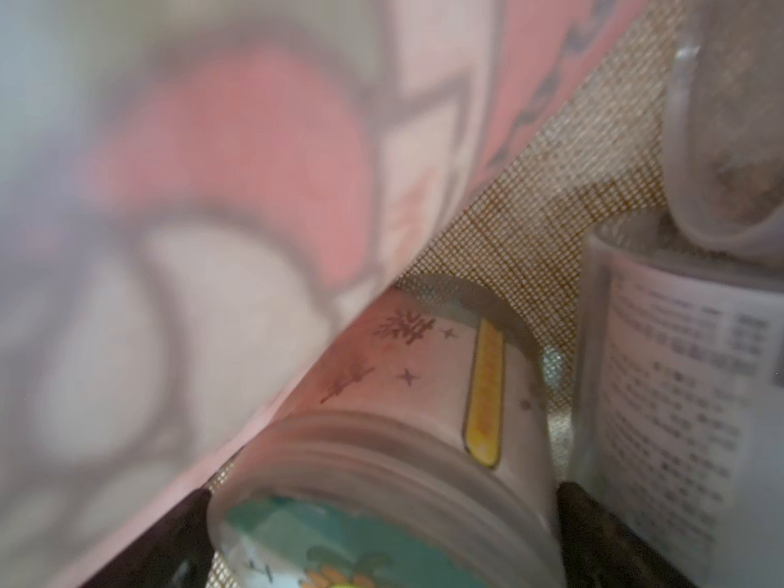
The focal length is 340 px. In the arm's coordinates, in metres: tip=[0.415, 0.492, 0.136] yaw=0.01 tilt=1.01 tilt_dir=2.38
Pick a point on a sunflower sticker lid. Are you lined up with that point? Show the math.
Sunflower sticker lid: at (317, 575)
Going straight down, the gripper lands at: (387, 501)
Error right in the image ~ 0.003 m
Error up in the image ~ -0.009 m
Image right, in the arm's axes = (cos(yaw), sin(yaw)) = (cos(0.01), sin(0.01)) = (1.000, 0.010)
Image up, in the arm's axes = (-sin(yaw), cos(yaw)) = (-0.010, 1.000)
Move = error right * image right + error up * image up = 0.003 * (1.000, 0.010) + (-0.009) * (-0.010, 1.000) = (0.003, -0.009) m
Goal = tip + move = (0.415, 0.492) + (0.003, -0.009) = (0.418, 0.483) m
Length of the move = sqrt(0.003**2 + (-0.009)**2) = 0.009 m
Lined up (within 0.02 m)? 0.009 < 0.02, so yes
